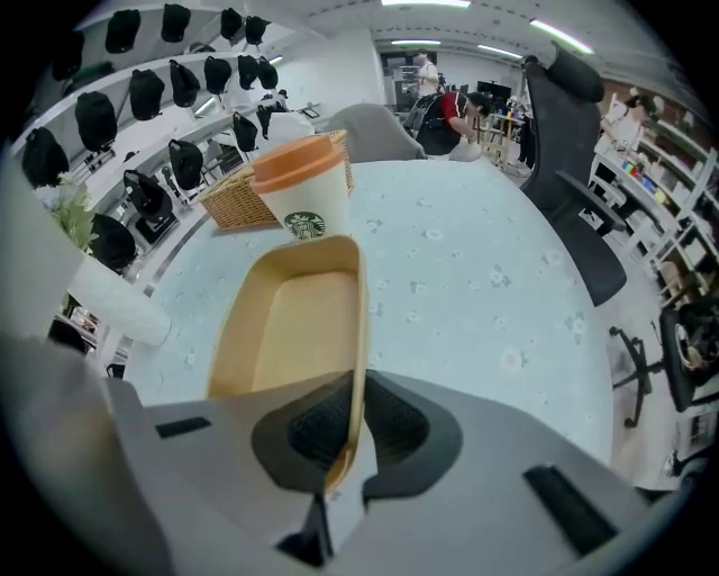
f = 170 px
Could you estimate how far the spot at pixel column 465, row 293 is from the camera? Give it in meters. 0.145 m.
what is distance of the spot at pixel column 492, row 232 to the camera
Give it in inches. 7.0 in.
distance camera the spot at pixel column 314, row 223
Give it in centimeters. 14.2 cm.
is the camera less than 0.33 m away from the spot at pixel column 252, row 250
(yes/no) Yes.
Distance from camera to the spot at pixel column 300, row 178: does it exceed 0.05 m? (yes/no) Yes.
